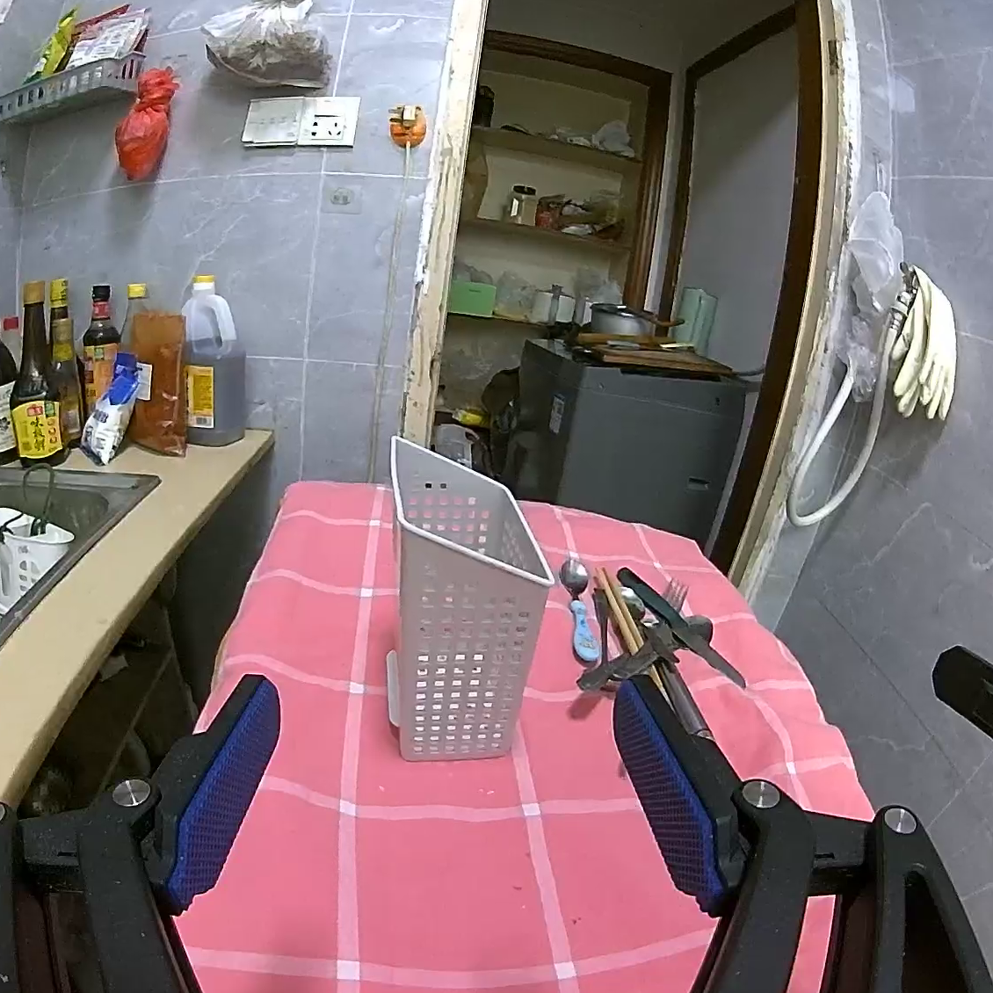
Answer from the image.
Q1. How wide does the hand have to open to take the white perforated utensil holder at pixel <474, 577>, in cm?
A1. 6.9 centimeters.

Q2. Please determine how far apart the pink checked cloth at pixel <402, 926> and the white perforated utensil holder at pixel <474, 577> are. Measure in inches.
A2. 6.8 inches.

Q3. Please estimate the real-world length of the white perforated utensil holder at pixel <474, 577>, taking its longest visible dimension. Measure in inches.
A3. 6.9 inches.

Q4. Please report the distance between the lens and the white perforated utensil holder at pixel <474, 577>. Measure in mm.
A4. 242 millimeters.

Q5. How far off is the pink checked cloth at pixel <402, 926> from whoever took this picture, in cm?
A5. 20.6 centimeters.

